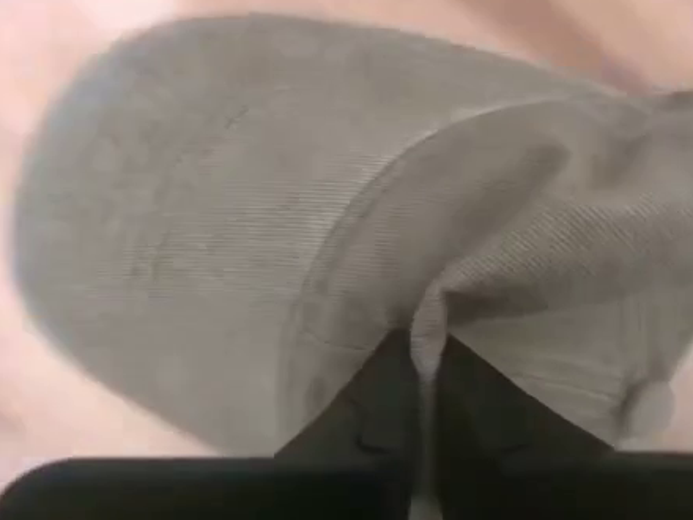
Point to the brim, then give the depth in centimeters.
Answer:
(170, 215), 16.4 centimeters

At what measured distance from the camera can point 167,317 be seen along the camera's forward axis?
0.17m

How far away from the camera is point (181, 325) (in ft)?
0.55

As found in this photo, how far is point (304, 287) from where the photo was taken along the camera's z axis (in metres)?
0.15

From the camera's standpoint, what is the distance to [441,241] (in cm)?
12.6

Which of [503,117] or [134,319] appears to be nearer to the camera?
[503,117]

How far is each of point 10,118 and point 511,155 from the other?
159 mm

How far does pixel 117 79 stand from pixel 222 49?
36mm

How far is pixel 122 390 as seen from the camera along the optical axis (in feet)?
0.58

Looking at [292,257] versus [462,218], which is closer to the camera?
[462,218]

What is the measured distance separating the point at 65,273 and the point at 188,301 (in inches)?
1.76

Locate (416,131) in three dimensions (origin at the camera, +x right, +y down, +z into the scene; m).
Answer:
(0.020, -0.037, 0.146)

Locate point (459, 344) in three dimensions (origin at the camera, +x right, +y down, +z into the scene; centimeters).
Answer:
(2.1, 1.6, 9.5)

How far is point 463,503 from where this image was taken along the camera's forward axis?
74 mm

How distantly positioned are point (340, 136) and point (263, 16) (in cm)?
4.2

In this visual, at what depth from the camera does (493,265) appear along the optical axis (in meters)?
0.12

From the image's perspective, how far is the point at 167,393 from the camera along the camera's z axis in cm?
17.3

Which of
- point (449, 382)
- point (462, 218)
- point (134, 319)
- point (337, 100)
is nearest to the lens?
point (449, 382)
